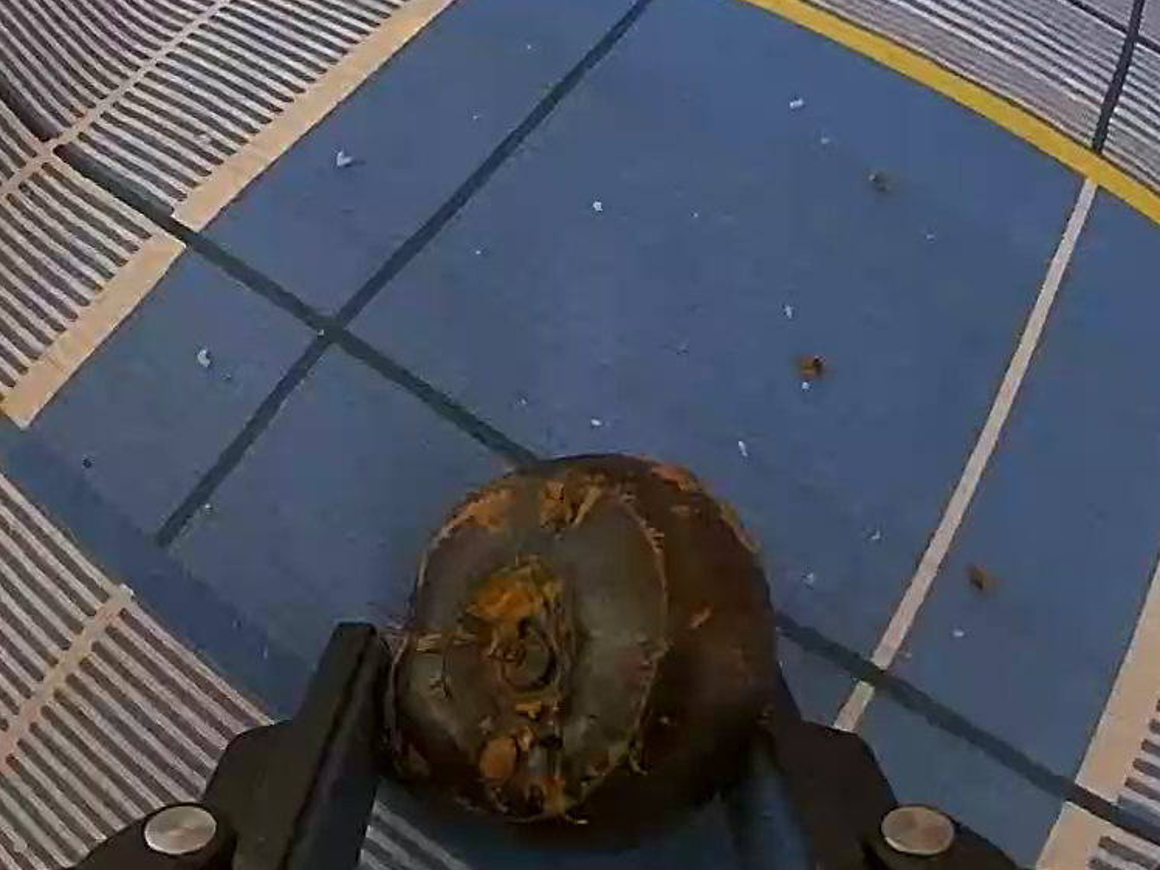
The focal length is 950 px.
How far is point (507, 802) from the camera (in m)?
0.09
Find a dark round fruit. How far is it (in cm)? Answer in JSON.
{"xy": [583, 647], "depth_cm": 9.5}
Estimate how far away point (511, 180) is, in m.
0.16
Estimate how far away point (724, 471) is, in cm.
13.7
